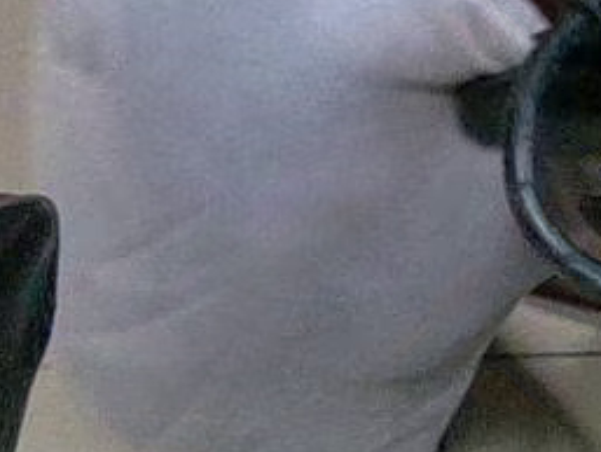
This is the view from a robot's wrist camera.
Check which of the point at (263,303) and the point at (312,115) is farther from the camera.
the point at (263,303)
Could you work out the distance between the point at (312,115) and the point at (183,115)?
0.048 metres
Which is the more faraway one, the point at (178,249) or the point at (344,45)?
the point at (178,249)
